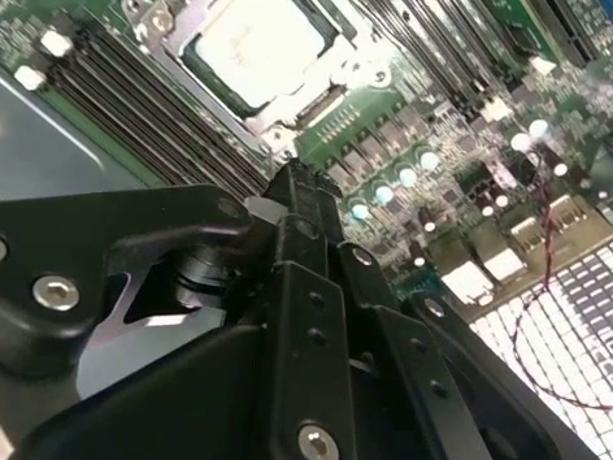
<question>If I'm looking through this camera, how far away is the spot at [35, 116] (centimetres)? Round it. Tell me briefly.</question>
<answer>Relative to the camera, the spot at [35, 116] sits at a depth of 22 centimetres.</answer>
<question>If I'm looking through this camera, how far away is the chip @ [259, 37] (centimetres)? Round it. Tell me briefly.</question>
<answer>Relative to the camera, the chip @ [259, 37] sits at a depth of 21 centimetres.</answer>
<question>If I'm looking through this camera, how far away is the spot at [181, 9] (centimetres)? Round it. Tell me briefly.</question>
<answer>Relative to the camera, the spot at [181, 9] sits at a depth of 20 centimetres.</answer>
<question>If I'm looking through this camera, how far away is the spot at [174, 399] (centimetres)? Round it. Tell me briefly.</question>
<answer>Relative to the camera, the spot at [174, 399] sits at a depth of 7 centimetres.</answer>
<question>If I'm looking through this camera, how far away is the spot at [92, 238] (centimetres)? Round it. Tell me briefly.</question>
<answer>Relative to the camera, the spot at [92, 238] sits at a depth of 8 centimetres.</answer>
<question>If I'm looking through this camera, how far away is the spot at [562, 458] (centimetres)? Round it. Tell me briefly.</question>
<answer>Relative to the camera, the spot at [562, 458] sits at a depth of 9 centimetres.</answer>
